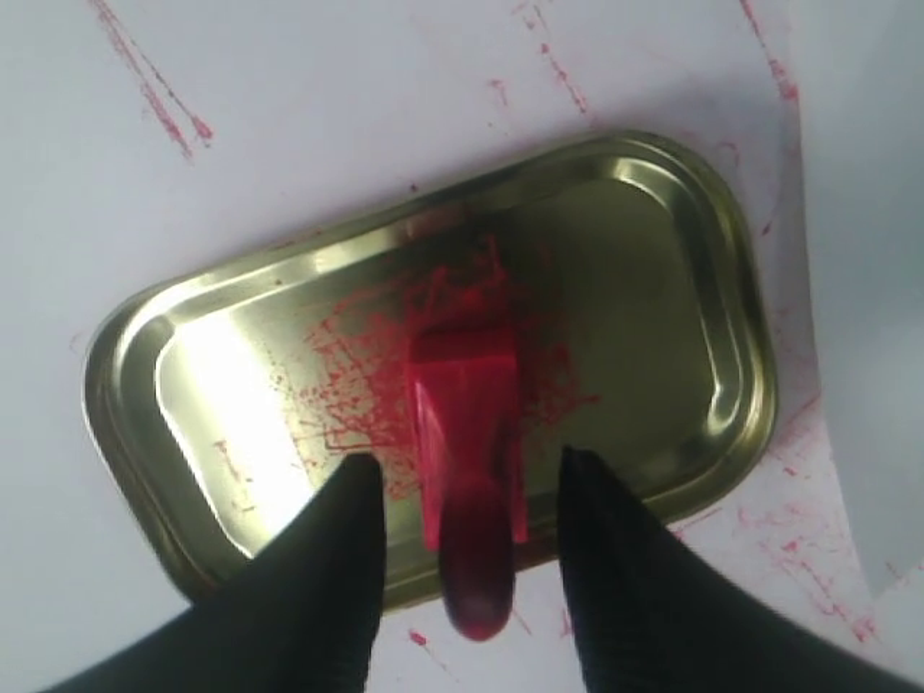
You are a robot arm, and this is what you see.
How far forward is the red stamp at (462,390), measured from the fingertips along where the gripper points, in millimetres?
18 millimetres or so.
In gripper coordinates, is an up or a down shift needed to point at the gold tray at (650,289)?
Move up.
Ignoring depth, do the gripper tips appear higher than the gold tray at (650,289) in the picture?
No.
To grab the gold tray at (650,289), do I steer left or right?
Right for the gold tray at (650,289).
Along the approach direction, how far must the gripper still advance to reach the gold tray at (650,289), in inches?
1.6 inches along the approach axis.
